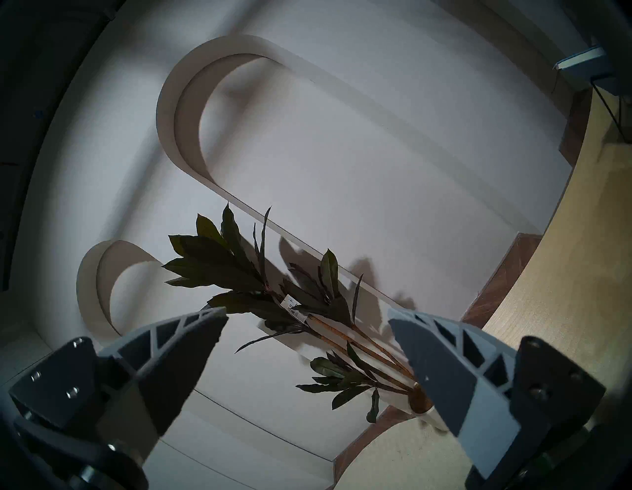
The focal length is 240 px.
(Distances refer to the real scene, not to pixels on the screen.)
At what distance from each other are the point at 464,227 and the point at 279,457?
1.899 meters

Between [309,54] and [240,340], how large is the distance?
5.386ft

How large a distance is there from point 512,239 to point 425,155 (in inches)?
30.19

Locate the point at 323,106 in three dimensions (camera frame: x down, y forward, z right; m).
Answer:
(-0.762, 1.283, 0.072)

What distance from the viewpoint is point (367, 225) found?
4.471ft

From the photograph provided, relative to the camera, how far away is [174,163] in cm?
117.2

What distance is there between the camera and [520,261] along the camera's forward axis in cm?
118.7

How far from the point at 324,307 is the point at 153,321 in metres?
1.210

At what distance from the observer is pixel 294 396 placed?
149.0cm

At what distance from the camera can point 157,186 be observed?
1.188 m

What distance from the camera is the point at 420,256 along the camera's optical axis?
137.1 centimetres

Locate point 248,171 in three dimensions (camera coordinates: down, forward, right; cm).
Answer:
(-41.3, 135.4, -35.0)

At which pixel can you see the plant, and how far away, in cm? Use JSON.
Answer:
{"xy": [270, 293], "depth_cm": 102.3}

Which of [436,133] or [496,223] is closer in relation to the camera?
[436,133]

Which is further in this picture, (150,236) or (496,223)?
(496,223)

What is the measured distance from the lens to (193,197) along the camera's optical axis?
1186 millimetres

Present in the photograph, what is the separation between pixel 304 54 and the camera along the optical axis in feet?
3.558

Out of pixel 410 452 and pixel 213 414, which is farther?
pixel 213 414
